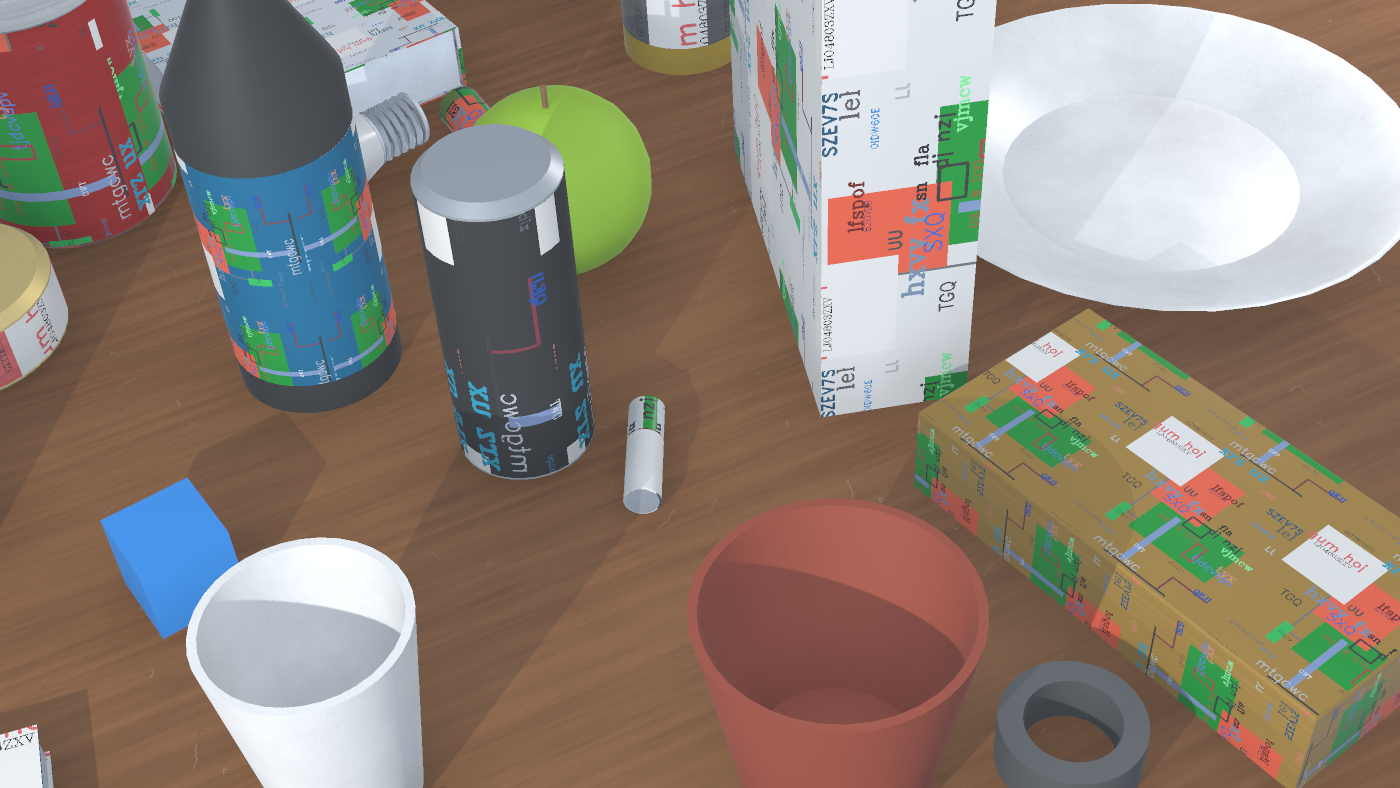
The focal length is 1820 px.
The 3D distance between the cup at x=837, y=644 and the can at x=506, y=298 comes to 165 mm.
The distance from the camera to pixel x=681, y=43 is 884 mm.
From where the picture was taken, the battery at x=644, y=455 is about 689 mm away.
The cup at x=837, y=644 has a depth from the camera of 608 mm.
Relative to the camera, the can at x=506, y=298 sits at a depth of 634 mm.
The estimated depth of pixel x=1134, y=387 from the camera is 666 mm.
